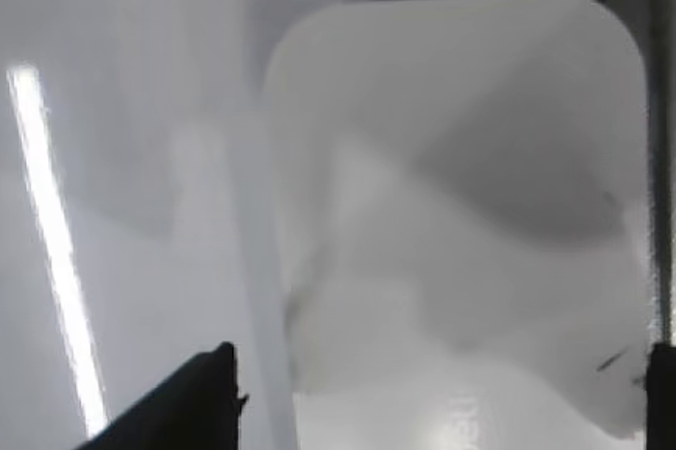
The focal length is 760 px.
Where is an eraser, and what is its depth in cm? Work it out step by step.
Location: (466, 313)
Endpoints: (285, 325), (651, 313)
Span in the image = sqrt((651 - 285)^2 + (325 - 313)^2) = 366 px
Actual span: about 6.4 cm
Distance = focal length * actual span / span in the image = 760 * 6.4 / 366 = 13.3 cm
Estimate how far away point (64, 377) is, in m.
0.179
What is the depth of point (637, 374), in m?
0.131
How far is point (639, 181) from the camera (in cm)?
12.5
